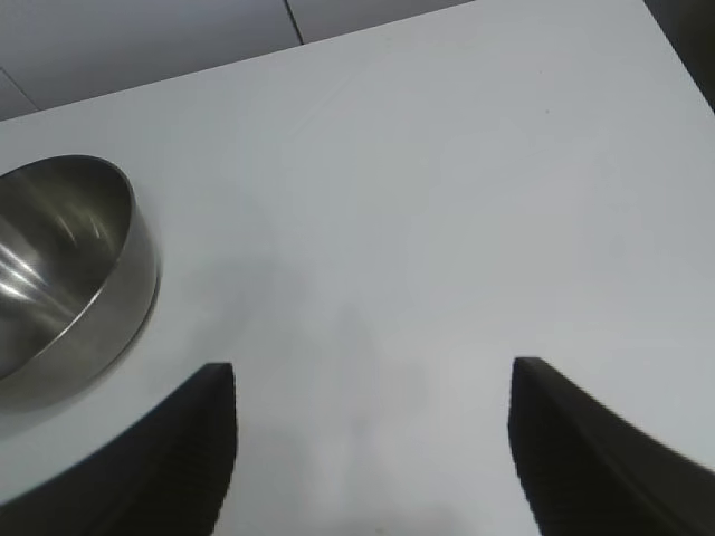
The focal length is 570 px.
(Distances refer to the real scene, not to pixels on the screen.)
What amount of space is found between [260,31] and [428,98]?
0.924 feet

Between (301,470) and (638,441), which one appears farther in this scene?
(301,470)

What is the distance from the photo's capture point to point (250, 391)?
370 millimetres

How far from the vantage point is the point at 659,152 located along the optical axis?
0.411 meters

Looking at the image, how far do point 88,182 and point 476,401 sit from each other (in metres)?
0.350

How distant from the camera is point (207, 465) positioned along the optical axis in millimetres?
103

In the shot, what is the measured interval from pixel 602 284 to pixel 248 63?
463 mm

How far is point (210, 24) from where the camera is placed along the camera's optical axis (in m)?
0.686

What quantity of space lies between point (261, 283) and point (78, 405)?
150 mm

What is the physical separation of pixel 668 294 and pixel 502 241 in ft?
0.344

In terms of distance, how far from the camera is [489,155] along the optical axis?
17.79 inches

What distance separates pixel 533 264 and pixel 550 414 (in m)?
0.291

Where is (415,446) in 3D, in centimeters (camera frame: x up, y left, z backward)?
(-10.6, -3.0, -32.0)

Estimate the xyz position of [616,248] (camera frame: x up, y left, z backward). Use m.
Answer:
(0.005, -0.163, -0.369)

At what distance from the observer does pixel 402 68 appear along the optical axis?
0.562 m

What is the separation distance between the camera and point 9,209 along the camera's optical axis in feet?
1.559

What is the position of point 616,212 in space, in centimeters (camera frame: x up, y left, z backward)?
(2.9, -17.1, -38.7)

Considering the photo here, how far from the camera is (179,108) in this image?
2.023 ft

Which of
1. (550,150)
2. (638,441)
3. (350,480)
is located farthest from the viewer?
(550,150)

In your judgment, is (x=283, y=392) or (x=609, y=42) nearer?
(x=283, y=392)

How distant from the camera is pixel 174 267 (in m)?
0.460

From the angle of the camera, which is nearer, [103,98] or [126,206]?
[126,206]

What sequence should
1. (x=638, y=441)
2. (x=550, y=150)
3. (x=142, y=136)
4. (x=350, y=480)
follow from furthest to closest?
(x=142, y=136) → (x=550, y=150) → (x=350, y=480) → (x=638, y=441)
